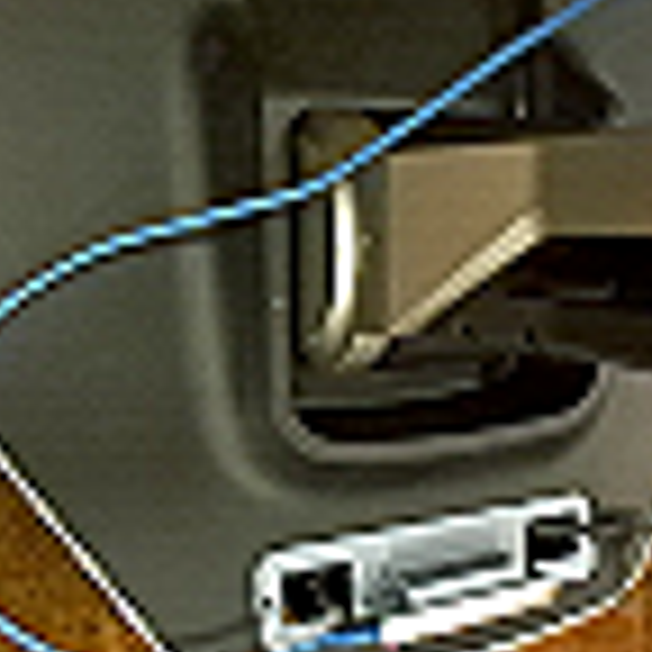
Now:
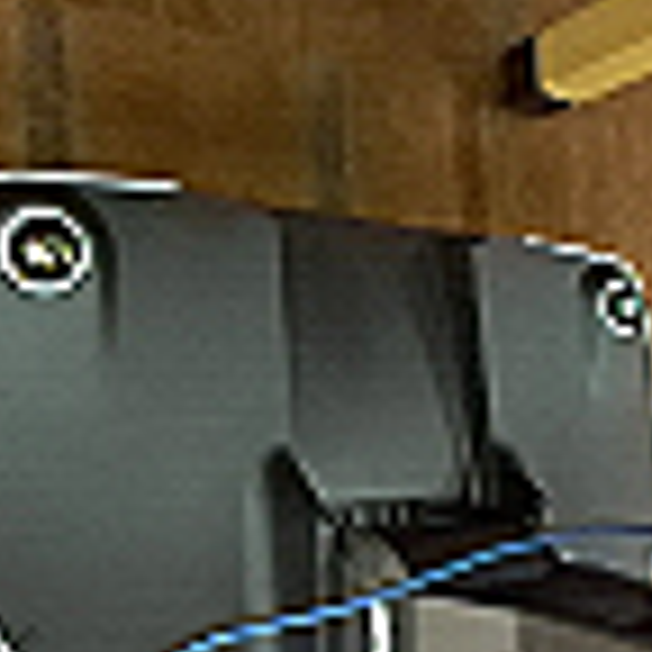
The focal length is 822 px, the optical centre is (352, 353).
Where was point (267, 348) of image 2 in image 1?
out of view
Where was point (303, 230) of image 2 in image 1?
out of view
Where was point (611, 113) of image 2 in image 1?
out of view
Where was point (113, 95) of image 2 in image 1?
out of view
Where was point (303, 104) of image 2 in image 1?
out of view
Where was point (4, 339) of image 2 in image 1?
out of view
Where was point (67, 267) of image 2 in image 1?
out of view
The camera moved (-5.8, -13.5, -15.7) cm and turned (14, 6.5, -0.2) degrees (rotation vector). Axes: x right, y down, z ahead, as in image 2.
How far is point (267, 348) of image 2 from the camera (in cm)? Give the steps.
Match in image 1: out of view, so can't triangulate
Depth ≈ 57.9 cm
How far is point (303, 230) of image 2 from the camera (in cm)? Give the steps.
Match in image 1: out of view, so can't triangulate
Depth ≈ 66.6 cm
